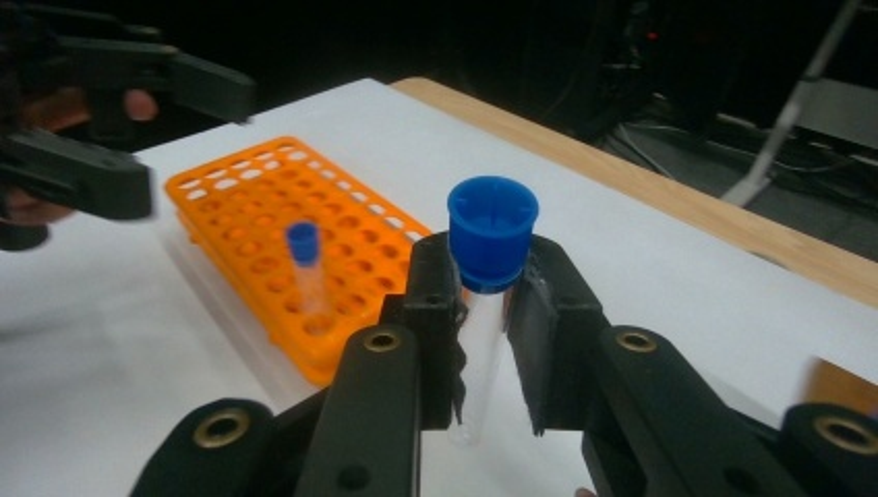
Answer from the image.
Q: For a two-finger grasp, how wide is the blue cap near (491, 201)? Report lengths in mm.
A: 13 millimetres
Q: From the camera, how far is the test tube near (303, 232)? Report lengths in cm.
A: 21.7 centimetres
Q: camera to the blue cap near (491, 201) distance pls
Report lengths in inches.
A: 2.9 inches
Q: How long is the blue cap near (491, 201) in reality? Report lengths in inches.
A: 0.8 inches
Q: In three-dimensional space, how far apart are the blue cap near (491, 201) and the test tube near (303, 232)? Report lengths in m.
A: 0.162 metres
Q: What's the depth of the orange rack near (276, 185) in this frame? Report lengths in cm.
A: 37.0 centimetres
